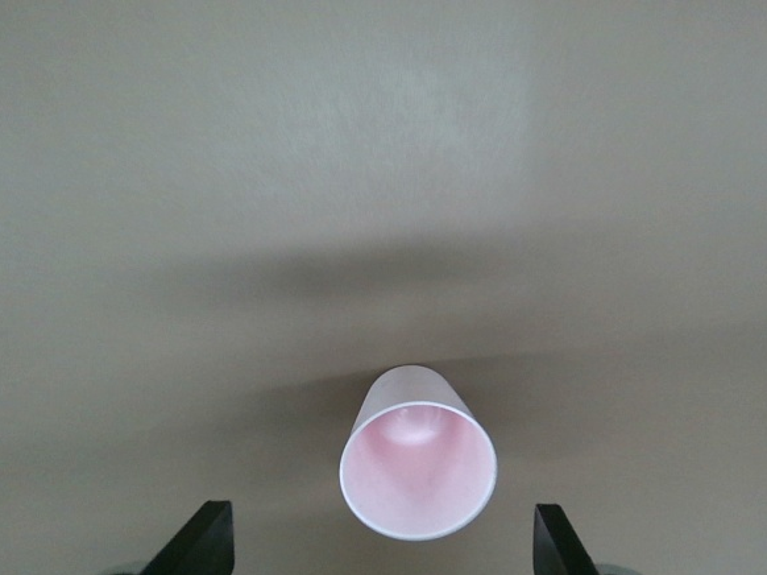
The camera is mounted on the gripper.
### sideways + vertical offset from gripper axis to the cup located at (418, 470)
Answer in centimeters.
1.0 cm right, 4.0 cm down

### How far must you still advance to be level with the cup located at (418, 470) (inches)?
around 5.6 in

